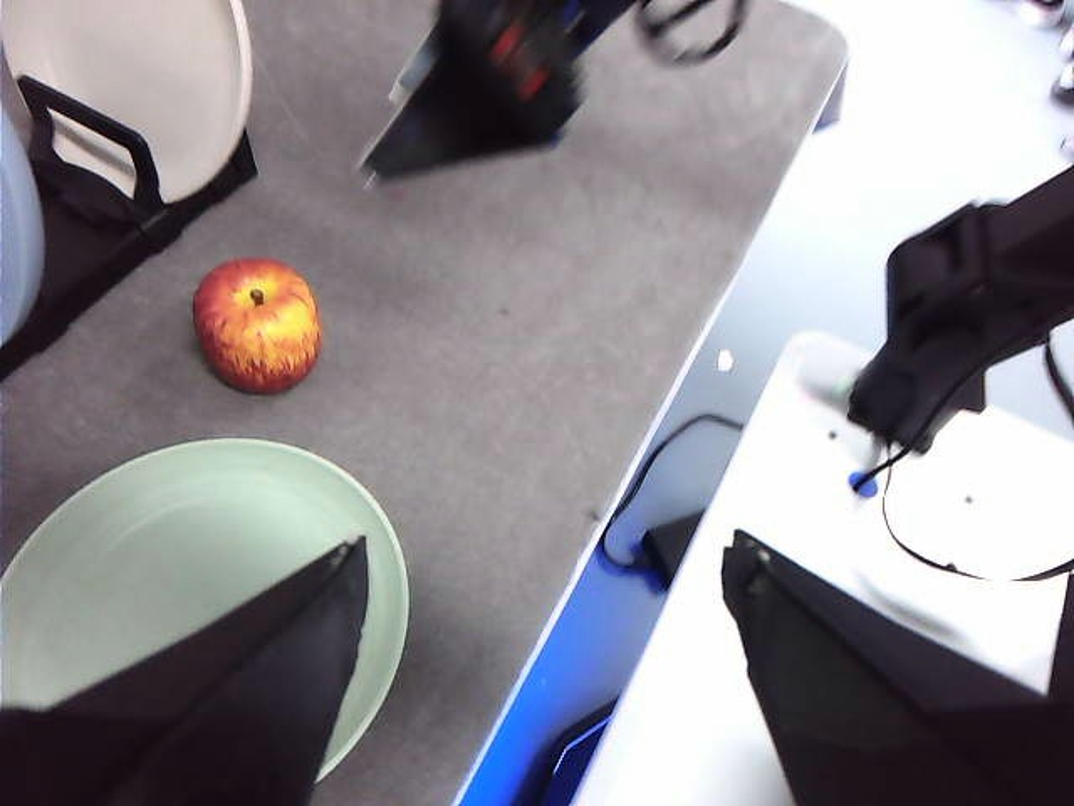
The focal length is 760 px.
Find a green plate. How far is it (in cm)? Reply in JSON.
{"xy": [192, 528], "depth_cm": 42.4}
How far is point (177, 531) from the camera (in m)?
0.421
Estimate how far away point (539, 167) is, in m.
0.621
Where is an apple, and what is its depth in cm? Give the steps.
Position in the image: (255, 306)
Opposite edges: (244, 259), (271, 391)
Size in pixels = sqrt((271 - 244)^2 + (391 - 259)^2) = 135 px
Physical size: about 7.9 cm
Distance from the camera = focal length * physical size / size in pixels = 760 * 7.9 / 135 = 44.5 cm
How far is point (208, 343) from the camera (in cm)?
43.8
